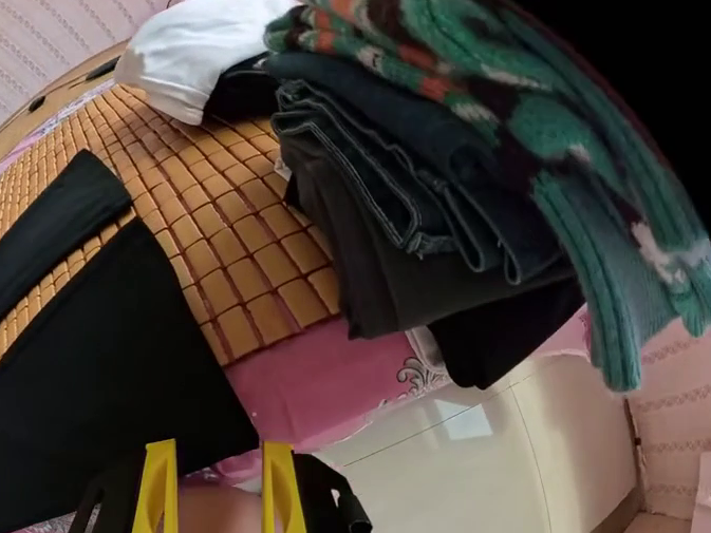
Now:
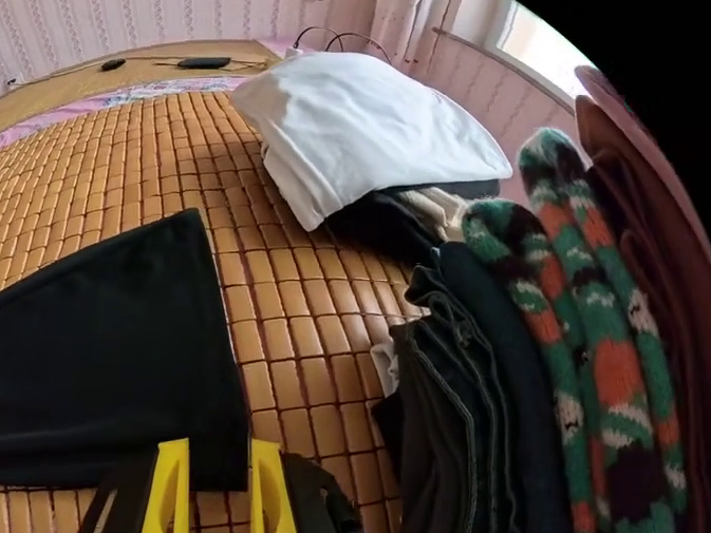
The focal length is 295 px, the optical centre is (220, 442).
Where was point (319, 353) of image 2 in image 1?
[229, 189]
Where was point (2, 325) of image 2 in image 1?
[9, 296]
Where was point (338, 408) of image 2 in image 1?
[257, 215]
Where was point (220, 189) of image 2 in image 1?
[137, 140]
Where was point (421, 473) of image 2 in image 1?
[310, 191]
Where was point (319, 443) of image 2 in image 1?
[248, 245]
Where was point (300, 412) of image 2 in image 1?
[224, 231]
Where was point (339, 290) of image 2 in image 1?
[239, 149]
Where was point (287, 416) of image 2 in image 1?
[214, 238]
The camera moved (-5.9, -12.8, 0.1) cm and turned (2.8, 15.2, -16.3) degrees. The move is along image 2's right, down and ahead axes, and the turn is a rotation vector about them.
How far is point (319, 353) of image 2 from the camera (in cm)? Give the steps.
In image 1: (229, 189)
Lens distortion: too large to triangulate
Estimated depth ≈ 20.0 cm
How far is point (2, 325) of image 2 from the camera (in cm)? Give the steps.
In image 1: (9, 296)
Lens distortion: too large to triangulate
Estimated depth ≈ 21.4 cm
